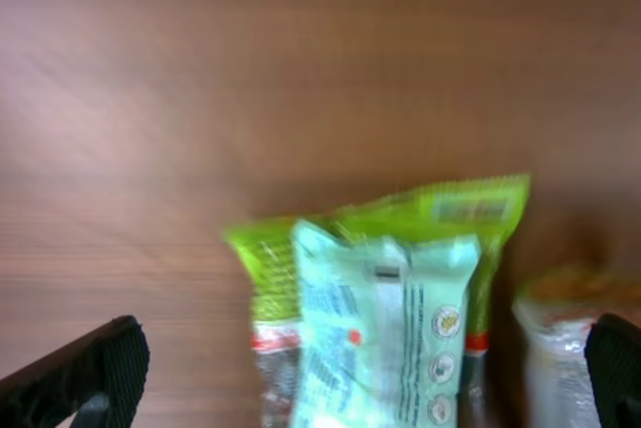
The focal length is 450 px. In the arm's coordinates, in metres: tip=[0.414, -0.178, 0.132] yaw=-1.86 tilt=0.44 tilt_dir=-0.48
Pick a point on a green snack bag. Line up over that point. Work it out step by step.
Green snack bag: at (382, 288)
Where the gripper would land: (346, 249)
Offset right in the picture ≈ 0.017 m
Offset up in the picture ≈ -0.017 m
Picture right, in the arm's axes = (cos(yaw), sin(yaw)) = (cos(-1.86), sin(-1.86)) = (-0.285, -0.958)
Picture up, in the arm's axes = (-sin(yaw), cos(yaw)) = (0.958, -0.285)
Move = offset right · picture right + offset up · picture up = 0.017 · (-0.285, -0.958) + (-0.017) · (0.958, -0.285) = (-0.021, -0.011) m
New position = tip + move = (0.414, -0.178) + (-0.021, -0.011) = (0.393, -0.189) m
Distance to move = √((-0.021)² + (-0.011)²) = 0.024 m
Lined up to begin with (within 0.02 m)? 0.024 ≥ 0.02, so no
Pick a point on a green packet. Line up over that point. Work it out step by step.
Green packet: at (452, 209)
Where the gripper would land: (346, 249)
Offset right in the picture ≈ 0.052 m
Offset up in the picture ≈ 0.018 m
Picture right, in the arm's axes = (cos(yaw), sin(yaw)) = (cos(-1.86), sin(-1.86)) = (-0.285, -0.958)
Picture up, in the arm's axes = (-sin(yaw), cos(yaw)) = (0.958, -0.285)
Move = offset right · picture right + offset up · picture up = 0.052 · (-0.285, -0.958) + 0.018 · (0.958, -0.285) = (0.002, -0.055) m
New position = tip + move = (0.414, -0.178) + (0.002, -0.055) = (0.416, -0.233) m
Distance to move = √(0.002² + (-0.055)²) = 0.055 m
Lined up to begin with (within 0.02 m)? 0.055 ≥ 0.02, so no
